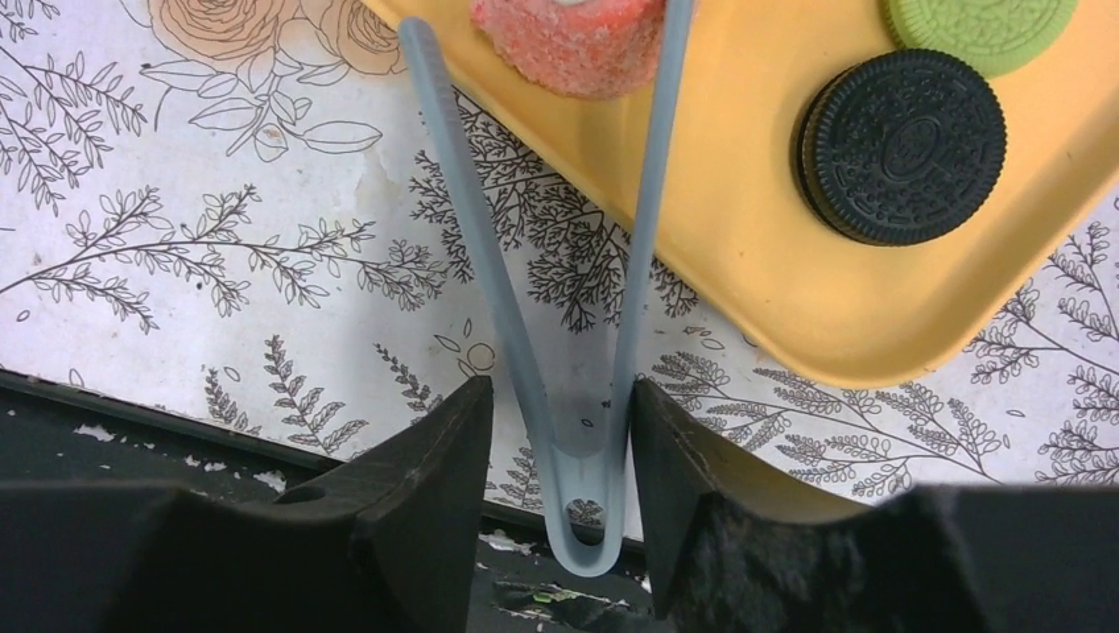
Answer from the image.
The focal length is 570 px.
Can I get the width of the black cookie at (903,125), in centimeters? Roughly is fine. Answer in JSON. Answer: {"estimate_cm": 5}
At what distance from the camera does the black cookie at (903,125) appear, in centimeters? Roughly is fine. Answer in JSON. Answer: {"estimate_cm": 13}
